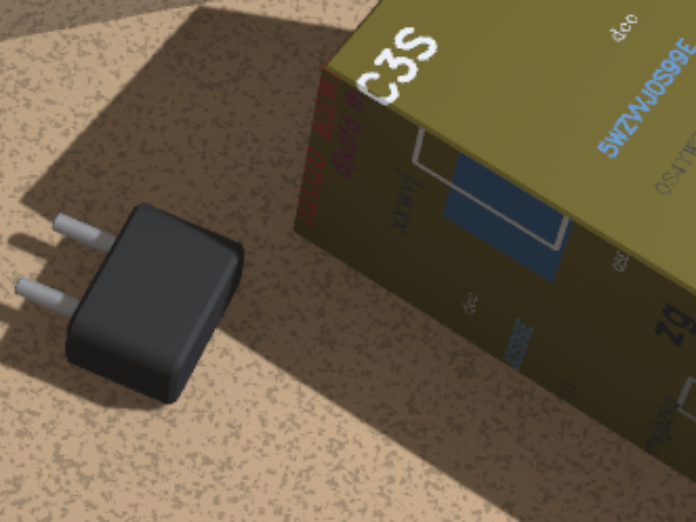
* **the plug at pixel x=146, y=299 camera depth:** 61 centimetres
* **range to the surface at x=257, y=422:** 62 centimetres
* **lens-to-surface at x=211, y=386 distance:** 62 centimetres
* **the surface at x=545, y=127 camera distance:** 59 centimetres
